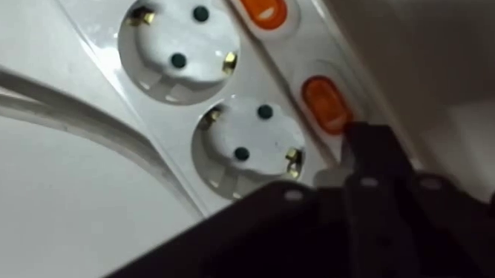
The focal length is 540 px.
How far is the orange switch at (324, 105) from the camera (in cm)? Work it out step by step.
Actual span ≈ 1.2 cm
Endpoints: (311, 114), (342, 94)
Span in pixels = √((342 - 311)² + (114 - 94)²) = 37 px
Distance from the camera = focal length · actual span / span in pixels = 540 · 1.2 / 37 = 17.5 cm
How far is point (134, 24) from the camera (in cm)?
17.9
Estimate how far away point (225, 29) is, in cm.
18.7
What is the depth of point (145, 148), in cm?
22.6
